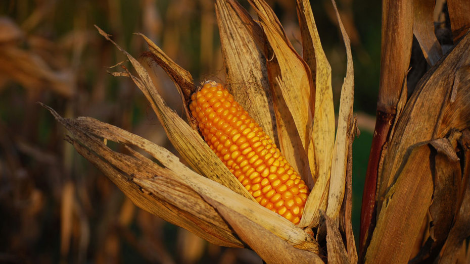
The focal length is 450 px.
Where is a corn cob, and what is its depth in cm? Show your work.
Position in the image: (248, 152)
Endpoints: (198, 90), (300, 217)
Apparent size = √((300 - 198)² + (217 - 90)²) = 163 px
Real size ≈ 14.8 cm
Distance from the camera = focal length · real size / apparent size = 450 · 14.8 / 163 = 40.9 cm
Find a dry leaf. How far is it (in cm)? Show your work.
Position in the image: (173, 187)
Endpoints: (48, 108), (317, 251)
Apparent size = √((317 - 48)² + (251 - 108)²) = 305 px
Real size ≈ 25.8 cm
Distance from the camera = focal length · real size / apparent size = 450 · 25.8 / 305 = 38.1 cm
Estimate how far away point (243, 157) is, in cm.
41.1
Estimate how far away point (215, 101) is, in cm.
41.3
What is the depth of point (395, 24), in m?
0.40
